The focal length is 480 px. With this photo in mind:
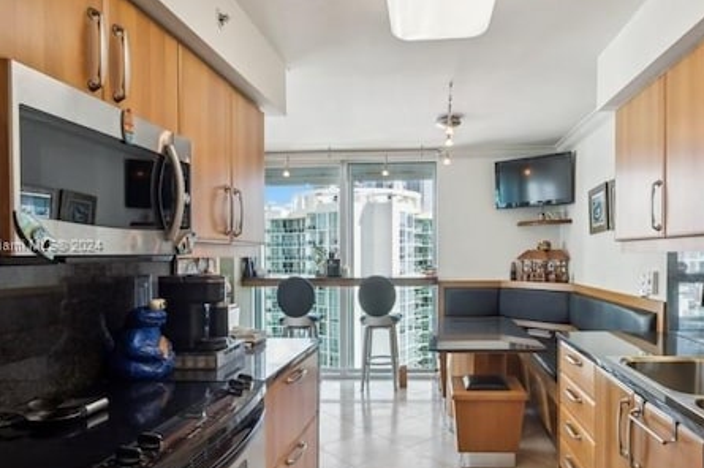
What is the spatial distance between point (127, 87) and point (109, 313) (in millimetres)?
871

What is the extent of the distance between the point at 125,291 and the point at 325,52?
5.13 feet

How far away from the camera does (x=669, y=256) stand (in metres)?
2.42

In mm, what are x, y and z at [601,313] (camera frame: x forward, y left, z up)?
(3283, -1829, -584)

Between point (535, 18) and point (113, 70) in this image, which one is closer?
point (113, 70)

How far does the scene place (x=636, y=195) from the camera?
2187mm

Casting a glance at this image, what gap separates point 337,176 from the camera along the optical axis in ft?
17.1

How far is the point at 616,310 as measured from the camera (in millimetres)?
3022

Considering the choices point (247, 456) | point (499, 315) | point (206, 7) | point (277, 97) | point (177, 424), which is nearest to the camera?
point (177, 424)

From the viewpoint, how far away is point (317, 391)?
260 cm

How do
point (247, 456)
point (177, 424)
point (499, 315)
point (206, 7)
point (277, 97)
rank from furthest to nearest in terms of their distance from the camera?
point (499, 315)
point (277, 97)
point (206, 7)
point (247, 456)
point (177, 424)

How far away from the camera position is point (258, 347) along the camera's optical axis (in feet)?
7.68

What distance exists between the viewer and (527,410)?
13.0 ft

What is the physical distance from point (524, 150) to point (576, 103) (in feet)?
4.85

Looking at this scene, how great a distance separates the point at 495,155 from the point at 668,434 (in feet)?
12.6

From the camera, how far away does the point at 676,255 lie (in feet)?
7.79

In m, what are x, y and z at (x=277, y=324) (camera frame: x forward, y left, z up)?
(5.25, 0.78, -0.99)

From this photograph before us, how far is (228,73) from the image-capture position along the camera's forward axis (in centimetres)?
221

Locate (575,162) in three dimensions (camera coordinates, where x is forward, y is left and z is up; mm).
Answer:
(4188, -2054, 660)

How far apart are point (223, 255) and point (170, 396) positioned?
847mm

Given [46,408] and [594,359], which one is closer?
[46,408]

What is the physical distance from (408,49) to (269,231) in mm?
3241

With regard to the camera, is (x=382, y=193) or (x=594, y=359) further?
(x=382, y=193)
